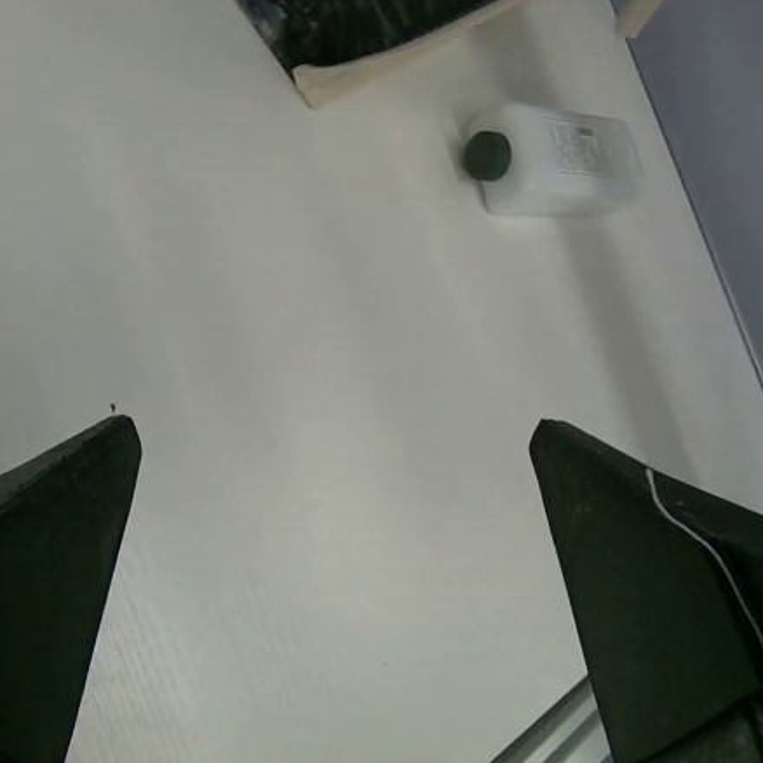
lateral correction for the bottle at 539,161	right
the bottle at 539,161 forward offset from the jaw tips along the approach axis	35.0 centimetres
